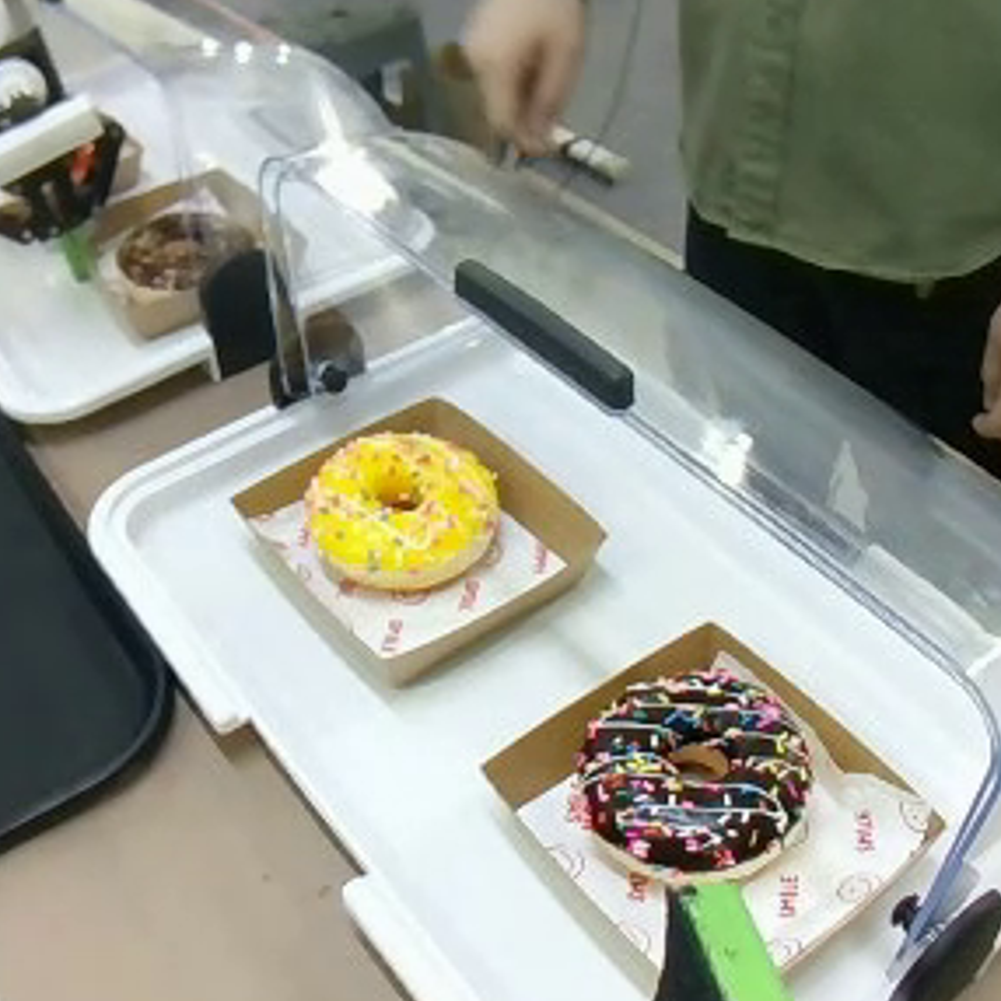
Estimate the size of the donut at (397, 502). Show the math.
Physical span ≈ 8.9 cm
Opposite edges: (309, 512), (495, 512)
Span in the image = 495 - 309 = 186 px
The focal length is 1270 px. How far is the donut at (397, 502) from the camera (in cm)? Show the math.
Depth = focal length × physical span / span in the image = 1270 × 8.9 / 186 = 60.8 cm
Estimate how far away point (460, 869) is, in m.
0.499
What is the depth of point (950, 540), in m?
0.391
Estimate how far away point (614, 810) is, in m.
0.478
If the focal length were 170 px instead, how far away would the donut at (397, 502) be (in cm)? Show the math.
Depth = focal length × physical span / span in the image = 170 × 8.9 / 186 = 8.1 cm
